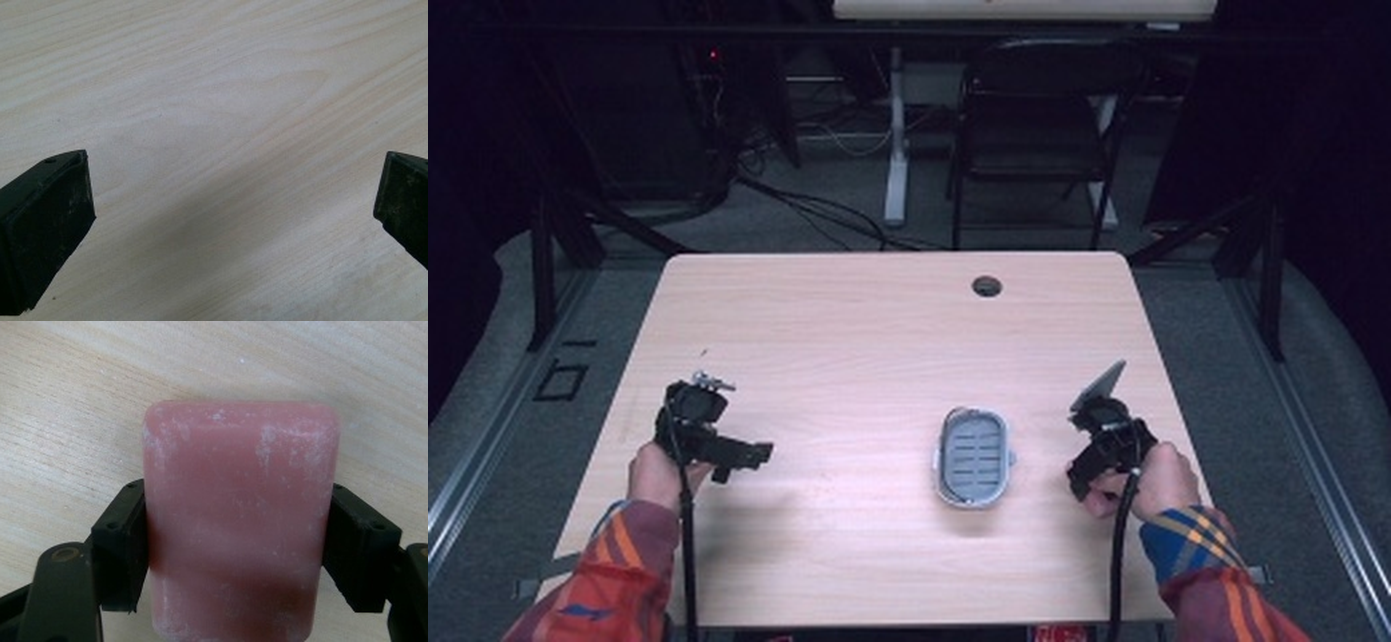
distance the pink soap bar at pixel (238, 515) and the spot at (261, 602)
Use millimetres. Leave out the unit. 27
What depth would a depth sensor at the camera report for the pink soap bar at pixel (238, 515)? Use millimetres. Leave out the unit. 75
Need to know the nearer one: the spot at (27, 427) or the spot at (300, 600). spot at (300, 600)
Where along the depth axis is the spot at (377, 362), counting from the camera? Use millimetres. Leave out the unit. 95
